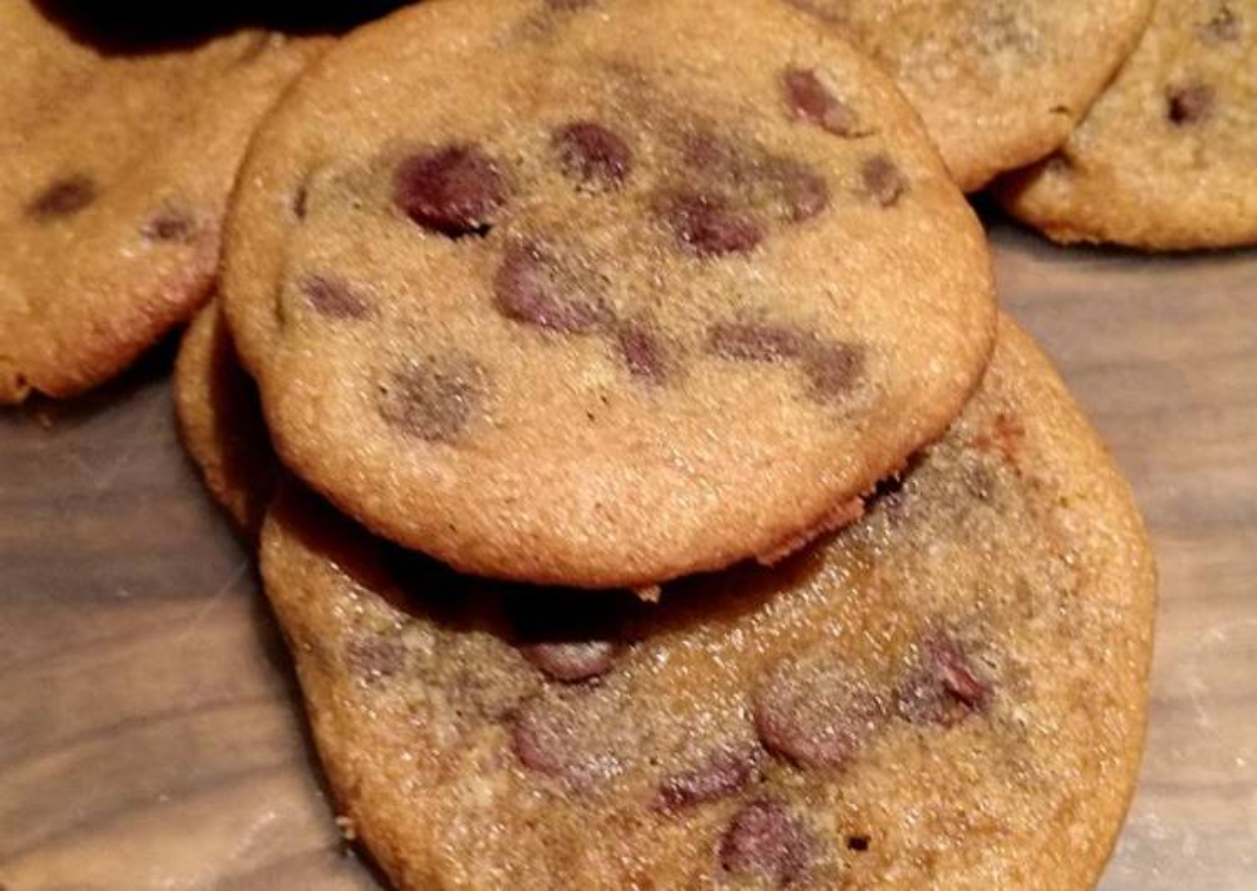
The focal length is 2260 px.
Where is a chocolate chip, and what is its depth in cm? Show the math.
Position in the image: (814, 714)
Endpoints: (754, 710), (882, 719)
Apparent size = √((882 − 754)² + (719 − 710)²) = 128 px
Real size ≈ 1.1 cm
Distance from the camera = focal length × real size / apparent size = 2260 × 1.1 / 128 = 19.4 cm
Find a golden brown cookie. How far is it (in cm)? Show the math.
Position in the image: (223, 421)
Endpoints: (196, 315), (253, 531)
Apparent size = √((253 − 196)² + (531 − 315)²) = 223 px
Real size ≈ 2.1 cm
Distance from the camera = focal length × real size / apparent size = 2260 × 2.1 / 223 = 21.3 cm
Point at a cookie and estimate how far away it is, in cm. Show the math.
Position in the image: (757, 690)
Endpoints: (315, 737), (1145, 643)
Apparent size = √((1145 − 315)² + (737 − 643)²) = 835 px
Real size ≈ 7.1 cm
Distance from the camera = focal length × real size / apparent size = 2260 × 7.1 / 835 = 19.2 cm
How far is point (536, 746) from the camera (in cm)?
18.9
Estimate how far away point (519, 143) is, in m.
0.194
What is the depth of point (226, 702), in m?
0.205
